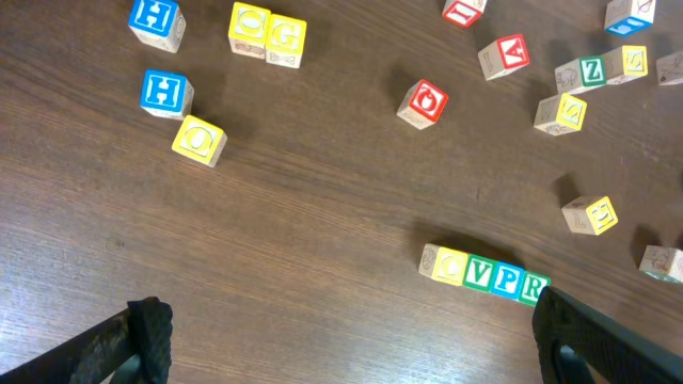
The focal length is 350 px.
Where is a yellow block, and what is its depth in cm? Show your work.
Position in the image: (200, 139)
Edge pixels: (192, 158), (208, 123)
Span in the image = √((208 − 192)² + (158 − 123)²) = 38 px
Real span ≈ 3.0 cm
Depth = focal length × real span ÷ span in the image = 350 × 3.0 ÷ 38 = 27.6 cm
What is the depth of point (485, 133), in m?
0.362
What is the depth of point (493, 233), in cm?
35.4
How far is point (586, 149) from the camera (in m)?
0.387
